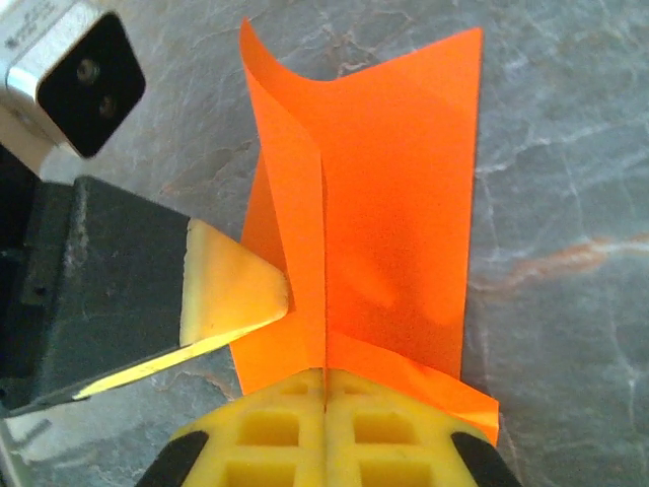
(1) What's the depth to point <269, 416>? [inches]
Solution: Point <269, 416> sits about 3 inches away.
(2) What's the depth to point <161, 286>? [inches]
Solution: Point <161, 286> sits about 4 inches away.
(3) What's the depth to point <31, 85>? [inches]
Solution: Point <31, 85> sits about 5 inches away.
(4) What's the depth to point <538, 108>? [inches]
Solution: Point <538, 108> sits about 4 inches away.
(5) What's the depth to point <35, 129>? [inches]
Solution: Point <35, 129> sits about 5 inches away.
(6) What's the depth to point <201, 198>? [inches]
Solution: Point <201, 198> sits about 8 inches away.
